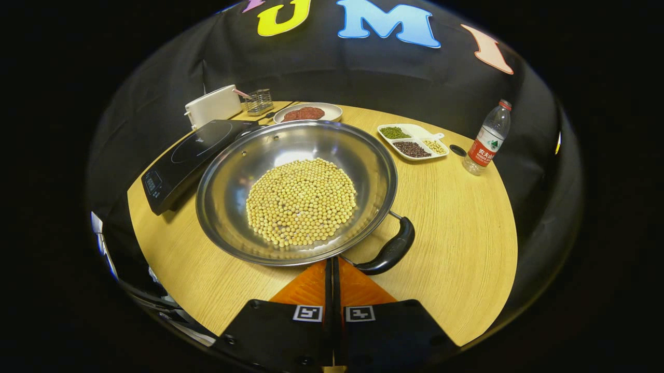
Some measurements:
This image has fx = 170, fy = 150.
Question: Give me the range from the camera to the spot at column 355, row 250.
A) 7.9in
B) 4.0in
C) 2.1in
D) 1.1in
Answer: A

Question: Where along the depth axis is the spot at column 235, row 270, counting from the camera?
A) 6.7in
B) 4.8in
Answer: A

Question: So is the spot at column 324, row 205 further from the camera than 17in, would you say?
A) No
B) Yes
Answer: A

Question: Which one is closer to the lens, the spot at column 443, row 280 or the spot at column 196, row 165, in this image?
A) the spot at column 196, row 165
B) the spot at column 443, row 280
Answer: B

Question: How far would I have to move to get from the spot at column 324, row 205 to the spot at column 204, row 183 in a straight line?
A) 7.2in
B) 2.2in
C) 4.0in
D) 12.9in
Answer: A

Question: For this image, determine the depth of the spot at column 204, row 183.
A) 16.0in
B) 7.4in
Answer: B

Question: what depth is the spot at column 313, row 97 at
A) 24.1in
B) 62.4in
C) 38.8in
Answer: A

